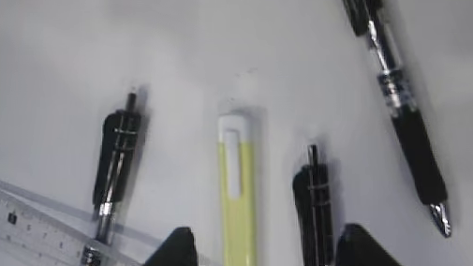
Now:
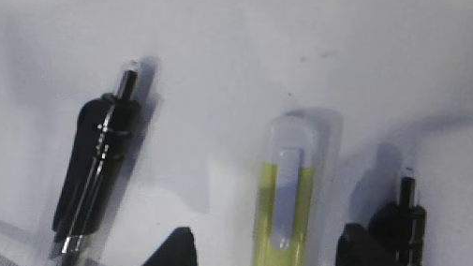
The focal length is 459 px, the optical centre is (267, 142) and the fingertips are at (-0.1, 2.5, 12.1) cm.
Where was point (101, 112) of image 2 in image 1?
[117, 121]
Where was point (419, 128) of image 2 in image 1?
[316, 112]
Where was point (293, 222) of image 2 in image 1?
[240, 181]
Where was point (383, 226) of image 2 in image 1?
[299, 176]
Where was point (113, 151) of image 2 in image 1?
[127, 145]
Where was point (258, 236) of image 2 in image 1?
[221, 193]
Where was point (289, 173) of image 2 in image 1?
[232, 148]
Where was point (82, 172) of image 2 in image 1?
[108, 161]
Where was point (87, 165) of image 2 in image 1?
[110, 156]
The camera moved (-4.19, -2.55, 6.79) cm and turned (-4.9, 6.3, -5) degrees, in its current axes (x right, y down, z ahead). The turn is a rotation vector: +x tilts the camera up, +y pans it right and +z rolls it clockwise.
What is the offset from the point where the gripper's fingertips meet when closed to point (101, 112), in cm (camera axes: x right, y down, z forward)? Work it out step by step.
Same point in image 1: (117, 121)
Lens distortion: small
Without the rotation = (117, 121) rotated by (4.9, -6.3, 5) degrees = (62, 64)
Disparity in y = 64 - 112 = -48 px
Pixels from centre = 64 - 142 = -78 px
Depth = (focal length * move down - pixels from centre * move ahead) / disparity = (459 * (-2.55) - (-78) * 6.79) / (-48) = (-1170.45 - (-529.62)) / (-48) = -640.83 / (-48) = 13.4 cm
Right of the camera = (x - centre x) * depth / focal length = (101 - 267) * 13.4 / 459 = -4.8 cm
Down from the camera = (y - centre y) * depth / focal length = (112 - 142) * 13.4 / 459 = -0.9 cm
Offset = (right, down, depth) - fingertips = (-4.8, -0.9, 13.4) - (-0.1, 2.5, 12.1) = (-4.7, -3.4, 1.3) cm
Is that point where the fingertips would close? no
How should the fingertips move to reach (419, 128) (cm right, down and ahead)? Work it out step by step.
Same point in image 1: (316, 112)
Lens distortion: small
Without the rotation = (316, 112) rotated by (4.9, -6.3, 5) degrees = (270, 75)
Disparity in x = 270 - 419 = -149 px
Pixels from centre = 270 - 267 = 3 px
Depth = (focal length * move right - pixels from centre * move ahead) / disparity = (459 * (-4.19) - 3 * 6.79) / (-149) = (-1923.21 - 20.37) / (-149) = -1943.58 / (-149) = 13.0 cm
Right of the camera = (x - centre x) * depth / focal length = (419 - 267) * 13.0 / 459 = 4.3 cm
Down from the camera = (y - centre y) * depth / focal length = (128 - 142) * 13.0 / 459 = -0.4 cm
Offset = (right, down, depth) - fingertips = (4.3, -0.4, 13.0) - (-0.1, 2.5, 12.1) = (4.4, -2.9, 0.9) cm
Is that point where the fingertips would close? no
